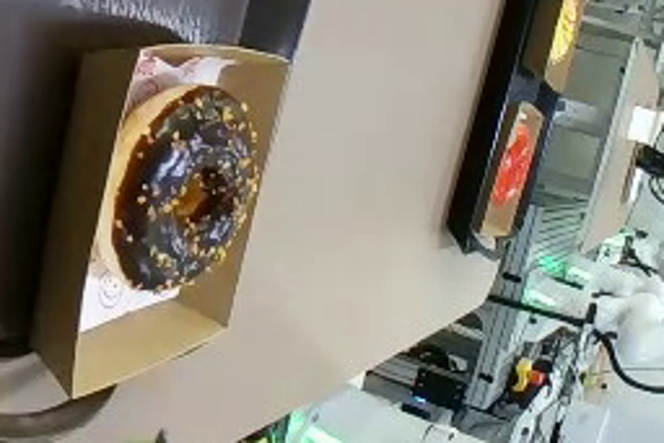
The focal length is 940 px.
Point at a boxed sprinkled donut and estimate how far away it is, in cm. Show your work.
Pixel: (172, 120)
Edge pixels: (122, 380), (189, 47)
Span in the image = √((189 − 122)² + (380 − 47)²) = 340 px
Physical span ≈ 14.6 cm
Depth = focal length × physical span ÷ span in the image = 940 × 14.6 ÷ 340 = 40.4 cm
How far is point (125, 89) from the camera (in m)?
0.33
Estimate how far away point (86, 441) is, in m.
0.42
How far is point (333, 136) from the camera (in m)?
0.62
